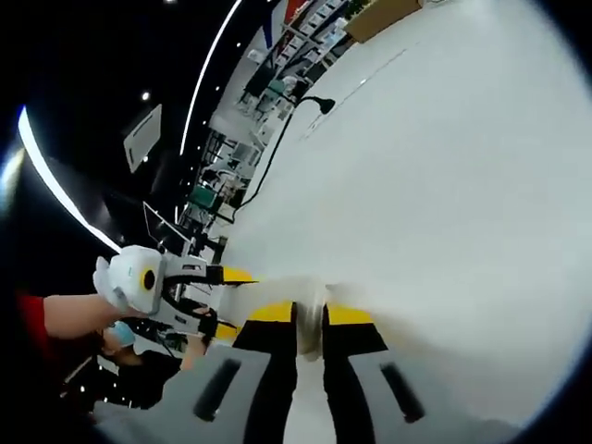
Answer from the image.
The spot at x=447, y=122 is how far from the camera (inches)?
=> From the viewpoint of this photo, the spot at x=447, y=122 is 4.4 inches away.
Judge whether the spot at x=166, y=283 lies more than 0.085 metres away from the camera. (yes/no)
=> yes
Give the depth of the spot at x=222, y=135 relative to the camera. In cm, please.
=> In camera coordinates, the spot at x=222, y=135 has a depth of 549.4 centimetres.
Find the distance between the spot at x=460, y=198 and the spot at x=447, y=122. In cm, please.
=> Measured point to point, the spot at x=460, y=198 and the spot at x=447, y=122 are 7.1 centimetres apart.
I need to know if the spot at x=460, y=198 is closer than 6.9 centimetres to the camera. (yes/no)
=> no
